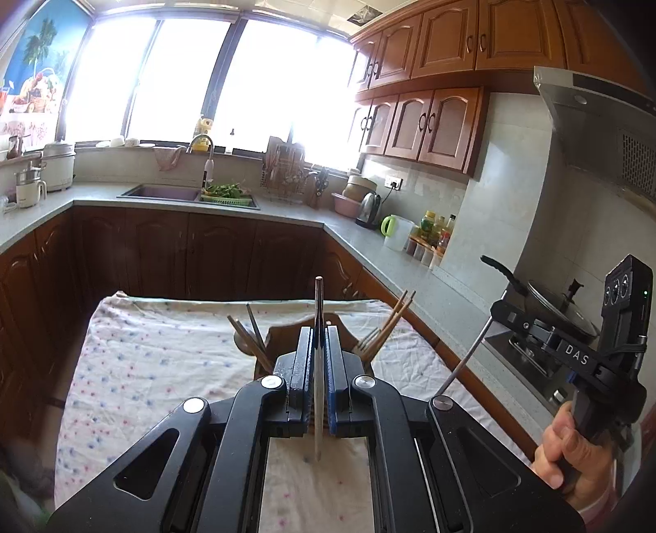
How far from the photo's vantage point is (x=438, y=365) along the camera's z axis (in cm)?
54.1

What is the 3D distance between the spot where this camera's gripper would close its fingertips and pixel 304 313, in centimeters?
49.5

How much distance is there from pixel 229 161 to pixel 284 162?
15.05 inches

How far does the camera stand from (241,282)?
4.521ft

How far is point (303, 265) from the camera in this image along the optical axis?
1452 millimetres

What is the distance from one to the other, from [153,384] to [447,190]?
1500 mm

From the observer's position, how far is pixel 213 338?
18.06 inches

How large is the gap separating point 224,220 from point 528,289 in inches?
51.20

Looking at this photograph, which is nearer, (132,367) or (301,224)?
(132,367)

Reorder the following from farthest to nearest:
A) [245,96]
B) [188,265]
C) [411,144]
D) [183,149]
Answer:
[245,96] > [183,149] > [188,265] > [411,144]

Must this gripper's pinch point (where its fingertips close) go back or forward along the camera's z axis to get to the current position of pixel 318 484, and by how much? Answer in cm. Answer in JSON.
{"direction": "forward", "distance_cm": 11.8}

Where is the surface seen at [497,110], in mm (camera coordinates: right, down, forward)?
(739, -643, 670)

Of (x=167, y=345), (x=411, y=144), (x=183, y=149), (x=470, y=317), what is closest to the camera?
(x=167, y=345)

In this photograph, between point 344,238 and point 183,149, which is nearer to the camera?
point 344,238

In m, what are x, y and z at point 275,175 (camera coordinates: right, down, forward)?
(-0.258, -0.597, 1.530)

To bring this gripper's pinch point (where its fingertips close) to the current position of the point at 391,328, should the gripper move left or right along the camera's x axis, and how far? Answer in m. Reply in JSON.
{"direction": "right", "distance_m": 0.100}

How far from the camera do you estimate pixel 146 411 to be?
26.7 cm

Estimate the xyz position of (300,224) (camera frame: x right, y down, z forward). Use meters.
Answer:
(-0.082, -0.240, 1.333)

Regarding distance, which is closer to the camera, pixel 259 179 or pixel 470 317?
pixel 470 317

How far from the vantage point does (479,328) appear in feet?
2.158

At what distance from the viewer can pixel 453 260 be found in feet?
3.105

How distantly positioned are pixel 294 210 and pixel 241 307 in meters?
1.026

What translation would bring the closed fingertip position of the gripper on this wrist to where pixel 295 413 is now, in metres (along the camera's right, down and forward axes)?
(-0.006, 0.009, -0.063)

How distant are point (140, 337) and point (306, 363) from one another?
45.8cm

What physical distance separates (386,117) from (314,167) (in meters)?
0.600

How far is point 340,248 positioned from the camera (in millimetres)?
1187

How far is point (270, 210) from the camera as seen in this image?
1.340 meters
